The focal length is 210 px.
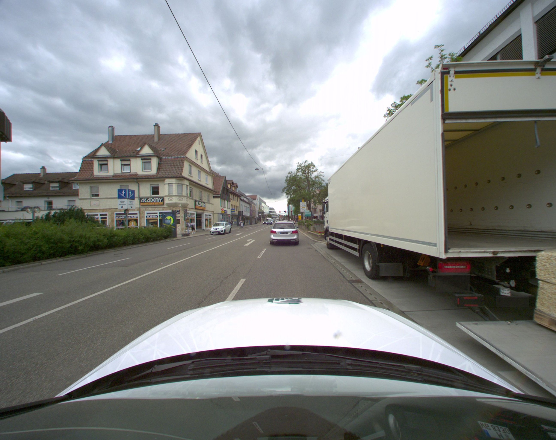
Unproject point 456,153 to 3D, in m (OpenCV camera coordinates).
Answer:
(4.66, -1.71, 5.54)

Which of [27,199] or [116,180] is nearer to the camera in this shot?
[116,180]

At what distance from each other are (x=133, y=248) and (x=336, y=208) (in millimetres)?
13101

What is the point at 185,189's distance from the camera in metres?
26.9

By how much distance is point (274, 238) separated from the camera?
12.0m

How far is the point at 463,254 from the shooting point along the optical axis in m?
2.82

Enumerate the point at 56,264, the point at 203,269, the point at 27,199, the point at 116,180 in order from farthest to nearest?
the point at 27,199, the point at 116,180, the point at 56,264, the point at 203,269

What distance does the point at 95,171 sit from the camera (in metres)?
26.7

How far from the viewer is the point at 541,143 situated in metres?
3.72

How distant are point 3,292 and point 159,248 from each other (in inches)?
316

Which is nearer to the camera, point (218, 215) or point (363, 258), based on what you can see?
point (363, 258)

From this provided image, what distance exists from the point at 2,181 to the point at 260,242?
1614 cm

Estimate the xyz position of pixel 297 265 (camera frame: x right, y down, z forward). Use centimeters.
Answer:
(51, 152, 685)

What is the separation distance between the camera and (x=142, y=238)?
1498cm

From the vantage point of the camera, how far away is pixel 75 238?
10.2 m

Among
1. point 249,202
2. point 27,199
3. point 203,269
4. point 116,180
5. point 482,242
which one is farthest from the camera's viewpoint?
point 249,202

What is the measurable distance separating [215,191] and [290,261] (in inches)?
1348

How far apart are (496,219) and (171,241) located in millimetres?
19781

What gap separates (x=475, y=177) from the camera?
5036 mm

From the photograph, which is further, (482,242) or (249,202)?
(249,202)

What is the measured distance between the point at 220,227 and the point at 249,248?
14.8 m

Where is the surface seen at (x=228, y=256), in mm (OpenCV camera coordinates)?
(-2211, 1548, 8636)

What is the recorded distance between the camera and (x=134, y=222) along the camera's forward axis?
2640 cm
